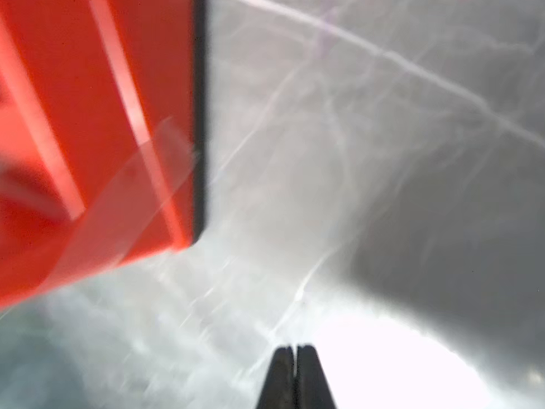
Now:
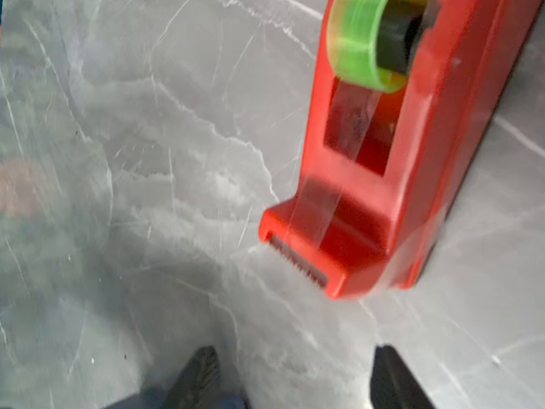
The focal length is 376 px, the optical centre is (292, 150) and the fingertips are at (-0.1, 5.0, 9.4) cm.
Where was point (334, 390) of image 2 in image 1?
[177, 396]
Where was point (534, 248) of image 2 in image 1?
[296, 136]
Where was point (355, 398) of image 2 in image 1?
[197, 399]
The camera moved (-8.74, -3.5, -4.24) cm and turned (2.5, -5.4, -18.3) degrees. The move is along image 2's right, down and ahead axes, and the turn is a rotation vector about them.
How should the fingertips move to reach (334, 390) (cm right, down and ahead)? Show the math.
In image 1: (177, 396)
Lens distortion: small
With the camera's turn undone = (177, 396) rotated by (-2.5, 5.4, 18.3) degrees = (139, 368)
Disparity in x = 139 - 334 = -195 px
Pixels from centre = 139 - 292 = -153 px
Depth = (focal length * move right - pixels from centre * move ahead) / disparity = (376 * (-8.74) - (-153) * (-4.24)) / (-195) = (-3286.24 - 648.72) / (-195) = -3934.96 / (-195) = 20.2 cm
Right of the camera: about 2.2 cm
Down from the camera: about 12.1 cm
From the fingertips = (right, down, depth) - fingertips = (2.2, 12.1, 20.2) - (-0.1, 5.0, 9.4) = (2.3, 7.1, 10.8) cm
Would closing now pinch that exact spot? no
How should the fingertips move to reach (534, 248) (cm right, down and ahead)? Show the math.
In image 1: (296, 136)
Lens distortion: small
With the camera's turn undone = (296, 136) rotated by (-2.5, 5.4, 18.3) degrees = (333, 160)
Disparity in x = 333 - 534 = -201 px
Pixels from centre = 333 - 292 = 41 px
Depth = (focal length * move right - pixels from centre * move ahead) / disparity = (376 * (-8.74) - 41 * (-4.24)) / (-201) = (-3286.24 - (-173.84)) / (-201) = -3112.4 / (-201) = 15.5 cm
Right of the camera: about 10.0 cm
Down from the camera: about 3.8 cm
From the fingertips = (right, down, depth) - fingertips = (10.0, 3.8, 15.5) - (-0.1, 5.0, 9.4) = (10.1, -1.2, 6.1) cm
Would closing now pinch that exact spot? no
